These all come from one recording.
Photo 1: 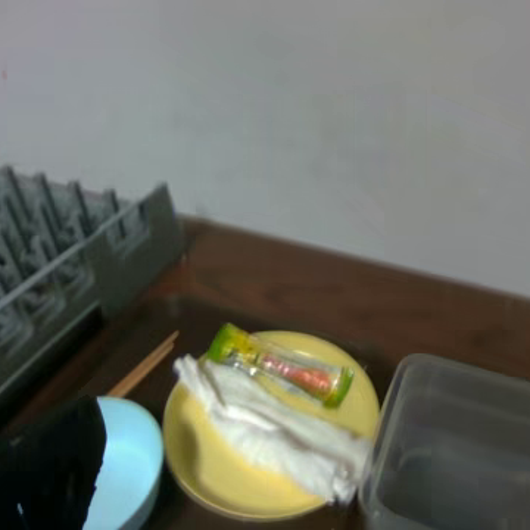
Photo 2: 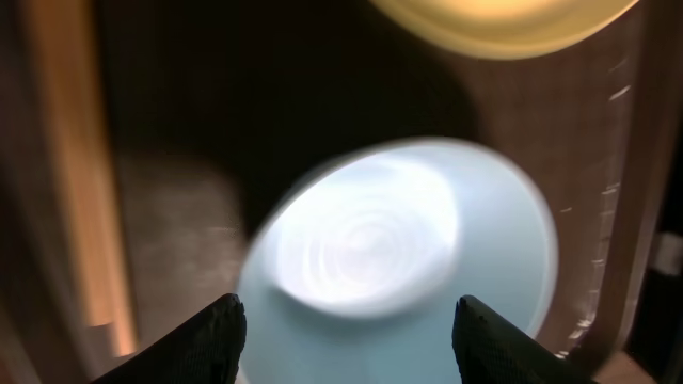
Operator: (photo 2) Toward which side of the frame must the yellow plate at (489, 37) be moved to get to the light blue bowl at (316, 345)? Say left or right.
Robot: left
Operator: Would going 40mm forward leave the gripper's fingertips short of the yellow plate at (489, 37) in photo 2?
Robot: yes
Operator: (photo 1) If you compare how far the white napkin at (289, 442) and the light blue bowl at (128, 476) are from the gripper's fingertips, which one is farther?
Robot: the light blue bowl
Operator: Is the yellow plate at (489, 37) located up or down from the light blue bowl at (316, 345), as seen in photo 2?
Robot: up
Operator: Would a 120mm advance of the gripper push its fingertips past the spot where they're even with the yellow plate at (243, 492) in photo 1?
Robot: no
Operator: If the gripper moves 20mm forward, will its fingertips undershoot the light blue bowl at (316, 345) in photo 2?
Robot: yes
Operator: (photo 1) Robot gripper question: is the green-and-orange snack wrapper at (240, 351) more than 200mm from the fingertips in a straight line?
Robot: yes
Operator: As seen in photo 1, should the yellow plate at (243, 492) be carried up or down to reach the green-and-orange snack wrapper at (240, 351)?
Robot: up
